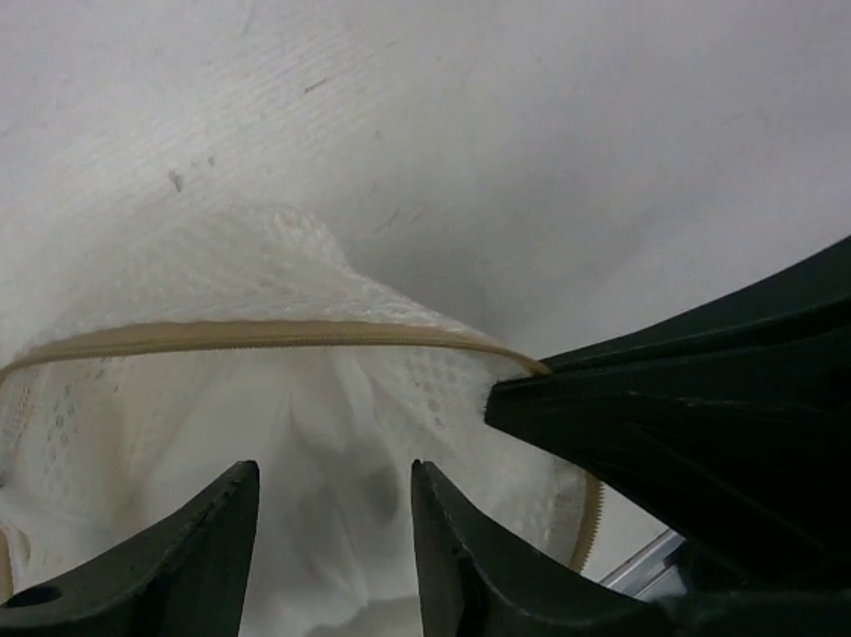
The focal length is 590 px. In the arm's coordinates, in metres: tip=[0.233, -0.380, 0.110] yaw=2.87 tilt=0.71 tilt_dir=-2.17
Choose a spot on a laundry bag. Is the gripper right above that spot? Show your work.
Laundry bag: pixel (181, 395)
Going straight down, the gripper lands at: (309, 418)
Offset right in the image ~ -0.040 m
Offset up in the image ~ 0.008 m
Image right, in the arm's axes = (cos(yaw), sin(yaw)) = (cos(2.87), sin(2.87)) = (-0.963, 0.268)
Image up, in the arm's axes = (-sin(yaw), cos(yaw)) = (-0.268, -0.963)
Move = offset right * image right + offset up * image up = -0.040 * (-0.963, 0.268) + 0.008 * (-0.268, -0.963) = (0.036, -0.018) m
New position = tip + move = (0.233, -0.380) + (0.036, -0.018) = (0.269, -0.398) m
Length of the move = sqrt(0.036**2 + (-0.018)**2) = 0.040 m
Lined up (within 0.02 m)? 0.040 >= 0.02, so no
